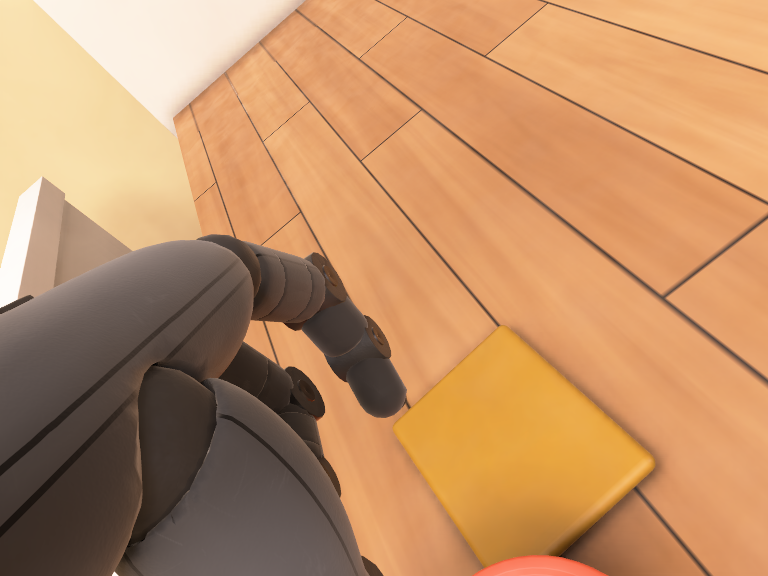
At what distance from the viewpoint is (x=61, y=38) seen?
128.1cm

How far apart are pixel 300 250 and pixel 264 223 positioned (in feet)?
0.301

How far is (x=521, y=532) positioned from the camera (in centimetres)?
30.7

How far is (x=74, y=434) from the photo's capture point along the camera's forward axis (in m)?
0.067

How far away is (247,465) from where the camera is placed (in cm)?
8.4

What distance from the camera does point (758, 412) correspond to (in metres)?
0.289

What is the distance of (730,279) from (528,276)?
121 mm

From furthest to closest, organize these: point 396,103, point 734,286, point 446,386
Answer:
point 396,103 > point 446,386 > point 734,286

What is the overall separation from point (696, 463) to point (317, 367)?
275mm

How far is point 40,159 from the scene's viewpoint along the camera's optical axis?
1393 millimetres

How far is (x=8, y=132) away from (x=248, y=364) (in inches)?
57.66

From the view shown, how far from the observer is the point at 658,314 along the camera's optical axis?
0.346m

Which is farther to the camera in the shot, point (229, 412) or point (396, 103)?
point (396, 103)

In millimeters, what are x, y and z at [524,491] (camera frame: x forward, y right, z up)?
(319, 73, -106)

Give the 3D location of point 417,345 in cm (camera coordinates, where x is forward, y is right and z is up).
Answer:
(43.4, 2.4, -4.1)

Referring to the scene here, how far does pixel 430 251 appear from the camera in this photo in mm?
485

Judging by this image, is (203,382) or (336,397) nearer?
(203,382)

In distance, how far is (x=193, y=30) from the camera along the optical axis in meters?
0.997

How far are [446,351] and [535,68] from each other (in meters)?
0.291

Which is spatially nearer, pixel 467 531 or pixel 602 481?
pixel 602 481

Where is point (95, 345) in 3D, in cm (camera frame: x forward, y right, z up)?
(7.9, -3.7, -0.7)

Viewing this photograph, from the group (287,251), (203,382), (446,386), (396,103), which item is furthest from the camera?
(396,103)

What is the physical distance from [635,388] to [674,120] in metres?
0.205
